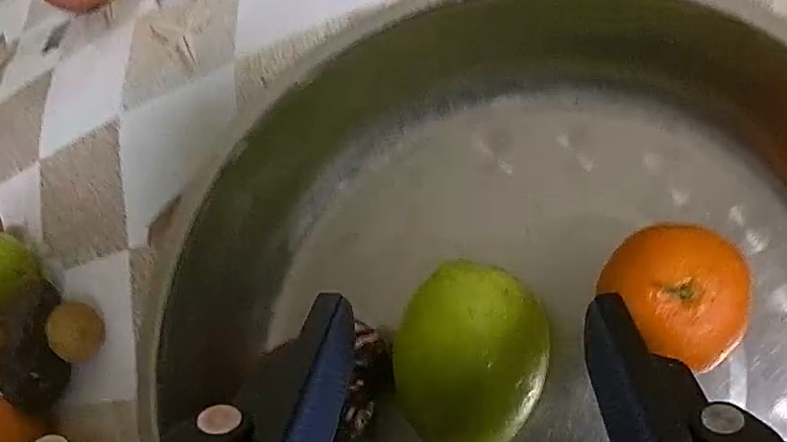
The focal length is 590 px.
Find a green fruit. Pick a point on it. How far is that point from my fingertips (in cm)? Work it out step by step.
Where the fingertips would meet: at (469, 320), depth ~ 12.9 cm
Green fruit: at (469, 344), depth ~ 12.7 cm
Forward = object depth - fingertip depth = 12.7 - 12.9 = -0.2 cm
Right of the fingertips ~ 0.0 cm
Down from the fingertips ~ 0.5 cm
Distance = sqrt(forward**2 + right**2 + down**2) = sqrt((-0.2)**2 + 0.0**2 + 0.5**2) = 0.5 cm
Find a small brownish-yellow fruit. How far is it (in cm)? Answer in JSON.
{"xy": [75, 331], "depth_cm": 18.0}
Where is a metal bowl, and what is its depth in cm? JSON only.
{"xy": [517, 119], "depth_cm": 17.8}
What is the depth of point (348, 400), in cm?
14.4
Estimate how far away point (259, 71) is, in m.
0.210
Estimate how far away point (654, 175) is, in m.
0.162
